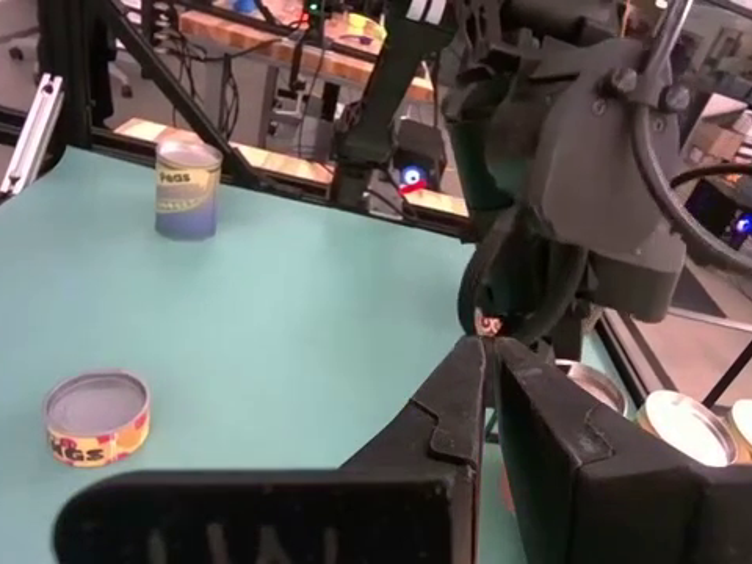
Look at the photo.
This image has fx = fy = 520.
1. Longest side of the can seen at <188, 159> — how long in cm? Round it.
11 cm
